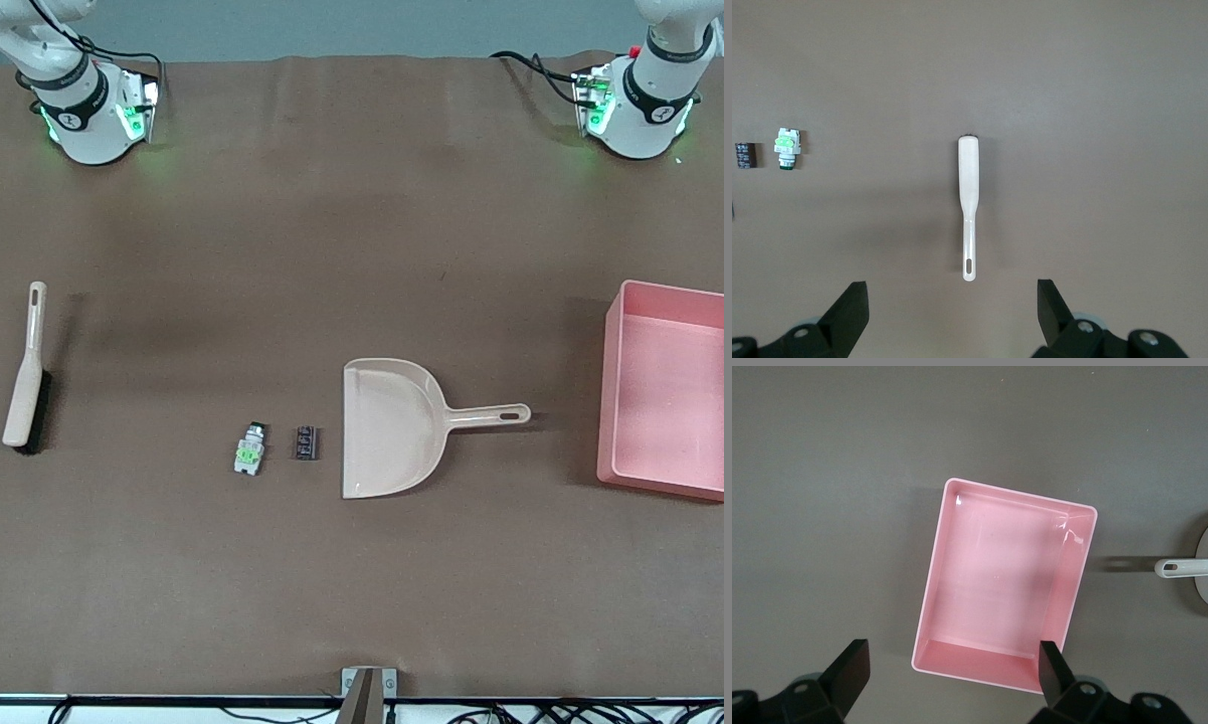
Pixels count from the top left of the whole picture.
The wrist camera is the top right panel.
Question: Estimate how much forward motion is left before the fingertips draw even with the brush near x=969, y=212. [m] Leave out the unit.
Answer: 0.41

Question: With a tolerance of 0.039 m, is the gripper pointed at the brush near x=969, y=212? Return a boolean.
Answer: False

